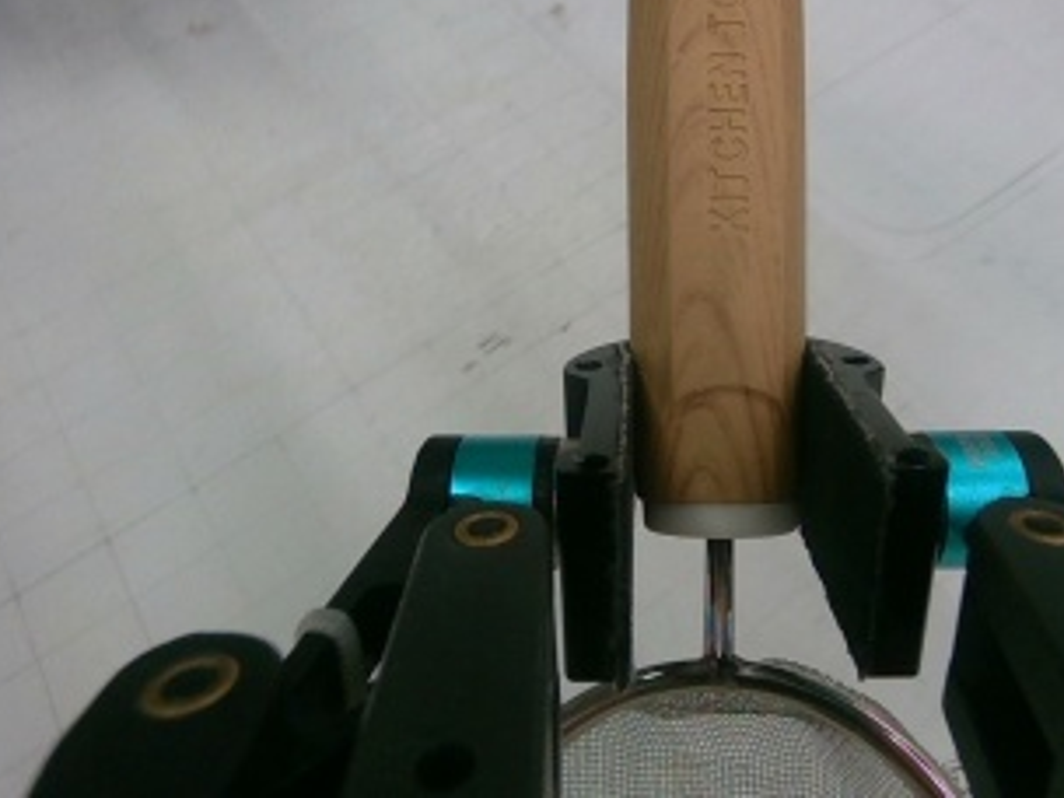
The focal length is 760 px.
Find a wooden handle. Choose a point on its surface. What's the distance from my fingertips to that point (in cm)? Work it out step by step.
Where the fingertips would meet: at (696, 421), depth ≈ 11.2 cm
Wooden handle: at (715, 141), depth ≈ 9.7 cm
Forward = object depth - fingertip depth = 9.7 - 11.2 = -1.5 cm
Right of the fingertips ≈ 0.1 cm
Down from the fingertips ≈ -3.7 cm
Straight-line distance = √(forward² + right² + down²) = √((-1.5)² + 0.1² + (-3.7)²) = 4.0 cm
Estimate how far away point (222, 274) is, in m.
0.235
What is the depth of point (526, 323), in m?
0.223
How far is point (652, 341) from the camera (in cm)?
9.7
